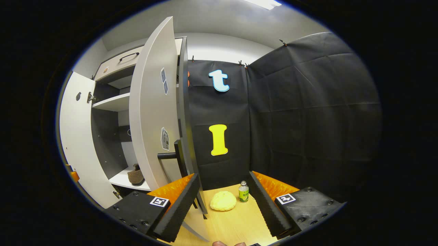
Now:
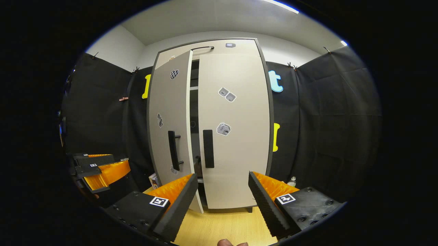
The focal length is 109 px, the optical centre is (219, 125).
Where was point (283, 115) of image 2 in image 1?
[230, 115]
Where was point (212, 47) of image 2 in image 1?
[137, 53]
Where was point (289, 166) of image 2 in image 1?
[245, 168]
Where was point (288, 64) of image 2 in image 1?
[239, 62]
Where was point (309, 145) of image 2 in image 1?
[263, 144]
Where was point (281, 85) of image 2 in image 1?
[227, 84]
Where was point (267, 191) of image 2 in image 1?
on the gripper
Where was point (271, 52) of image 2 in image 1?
[221, 51]
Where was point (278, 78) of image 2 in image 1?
[225, 77]
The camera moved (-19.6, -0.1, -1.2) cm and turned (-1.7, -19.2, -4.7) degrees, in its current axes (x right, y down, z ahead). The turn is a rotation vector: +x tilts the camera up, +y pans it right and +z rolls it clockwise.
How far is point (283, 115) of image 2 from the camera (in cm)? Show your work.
In image 1: (230, 115)
Lens distortion: too large to triangulate
Estimated depth ≈ 98.6 cm
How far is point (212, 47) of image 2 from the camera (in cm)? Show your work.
In image 1: (137, 53)
Lens distortion: too large to triangulate
Estimated depth ≈ 37.0 cm
